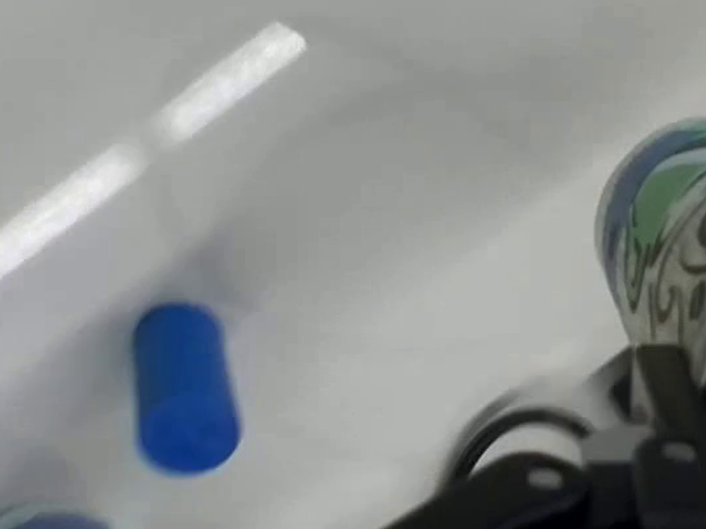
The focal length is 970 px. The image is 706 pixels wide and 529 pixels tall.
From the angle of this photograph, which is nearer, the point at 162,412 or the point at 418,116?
the point at 162,412

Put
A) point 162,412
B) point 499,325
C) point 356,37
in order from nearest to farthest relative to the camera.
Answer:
point 162,412 → point 356,37 → point 499,325

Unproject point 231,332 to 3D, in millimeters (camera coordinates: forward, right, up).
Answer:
(350, -41, -24)

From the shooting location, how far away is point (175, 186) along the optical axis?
1.061 ft

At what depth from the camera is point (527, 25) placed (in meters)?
0.32

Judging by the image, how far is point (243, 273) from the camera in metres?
0.34

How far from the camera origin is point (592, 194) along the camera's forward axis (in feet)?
1.17

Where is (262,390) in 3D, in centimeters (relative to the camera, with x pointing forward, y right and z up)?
(36.3, -3.2, -4.6)

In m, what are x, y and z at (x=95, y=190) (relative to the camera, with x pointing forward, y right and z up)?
(0.320, -0.078, 0.023)

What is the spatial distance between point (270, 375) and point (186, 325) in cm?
4.5

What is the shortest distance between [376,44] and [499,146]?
0.06 m

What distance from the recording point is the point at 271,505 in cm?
38.7

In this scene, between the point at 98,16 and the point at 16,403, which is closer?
the point at 98,16

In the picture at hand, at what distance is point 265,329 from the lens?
353 millimetres

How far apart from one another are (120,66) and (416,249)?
11.5 cm

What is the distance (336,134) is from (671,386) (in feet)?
0.66

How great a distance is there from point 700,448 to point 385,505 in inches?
11.39

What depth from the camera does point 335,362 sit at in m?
0.36

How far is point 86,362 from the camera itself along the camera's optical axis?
345 mm

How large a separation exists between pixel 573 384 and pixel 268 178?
15.6 centimetres

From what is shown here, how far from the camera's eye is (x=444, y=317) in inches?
14.40

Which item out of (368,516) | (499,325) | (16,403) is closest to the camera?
(16,403)
